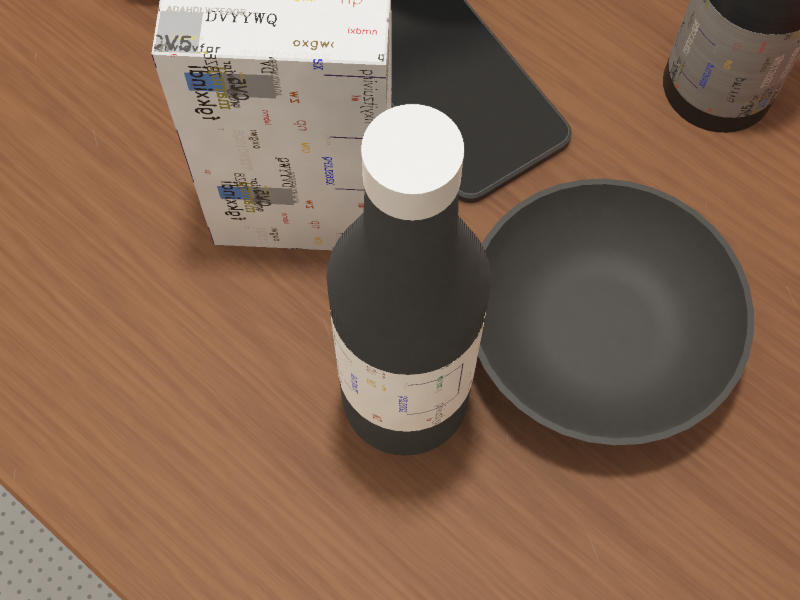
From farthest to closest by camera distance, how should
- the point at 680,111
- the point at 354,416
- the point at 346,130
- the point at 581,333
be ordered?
the point at 680,111
the point at 581,333
the point at 354,416
the point at 346,130

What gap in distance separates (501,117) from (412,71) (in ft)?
0.17

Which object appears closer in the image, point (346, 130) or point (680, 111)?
point (346, 130)

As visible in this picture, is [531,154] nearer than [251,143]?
No

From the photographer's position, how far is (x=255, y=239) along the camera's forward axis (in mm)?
579

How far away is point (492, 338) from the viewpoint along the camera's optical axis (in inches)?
21.68

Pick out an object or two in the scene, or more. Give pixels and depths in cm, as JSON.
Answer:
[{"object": "bowl", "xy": [614, 312], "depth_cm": 57.1}]

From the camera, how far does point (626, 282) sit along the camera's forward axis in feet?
1.89

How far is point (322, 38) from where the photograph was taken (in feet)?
1.44

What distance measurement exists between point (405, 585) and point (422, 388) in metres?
0.11

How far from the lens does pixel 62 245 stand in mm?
587

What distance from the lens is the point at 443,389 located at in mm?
468

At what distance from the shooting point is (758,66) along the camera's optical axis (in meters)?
0.56

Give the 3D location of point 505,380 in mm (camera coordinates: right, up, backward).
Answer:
(48, -37, -537)

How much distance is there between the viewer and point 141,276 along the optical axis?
0.58m

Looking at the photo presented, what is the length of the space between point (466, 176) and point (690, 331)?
0.439 ft

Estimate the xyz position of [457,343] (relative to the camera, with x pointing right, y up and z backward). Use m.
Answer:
(0.021, -0.016, -0.427)

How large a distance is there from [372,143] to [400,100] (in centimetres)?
27.1
